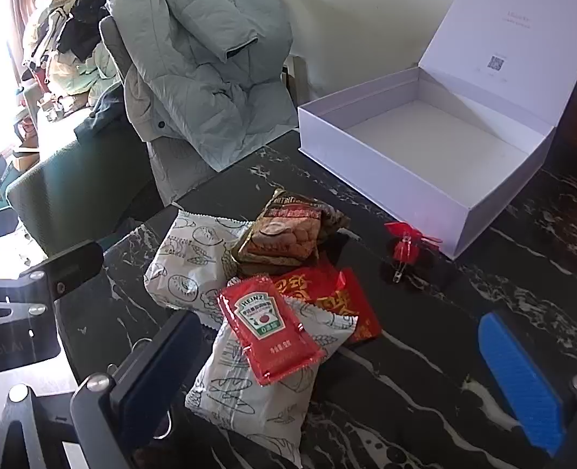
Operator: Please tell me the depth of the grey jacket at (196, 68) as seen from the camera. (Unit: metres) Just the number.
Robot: 0.745
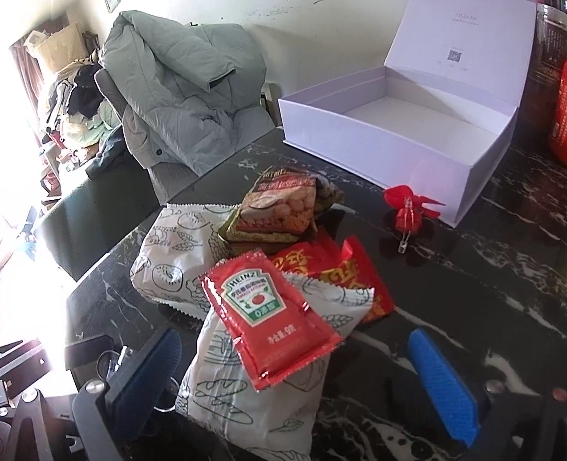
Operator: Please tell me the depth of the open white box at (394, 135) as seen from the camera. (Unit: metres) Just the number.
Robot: 0.196
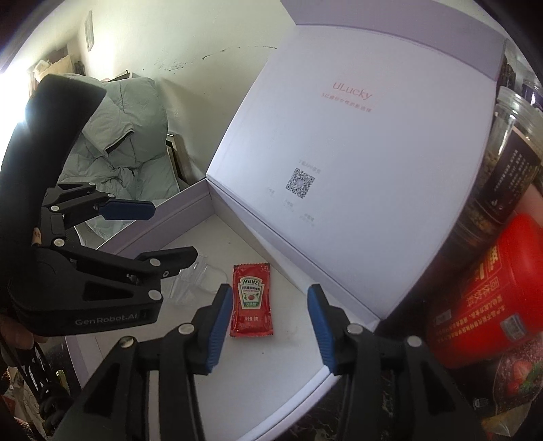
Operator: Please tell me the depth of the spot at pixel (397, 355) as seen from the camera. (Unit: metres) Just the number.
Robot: 0.063
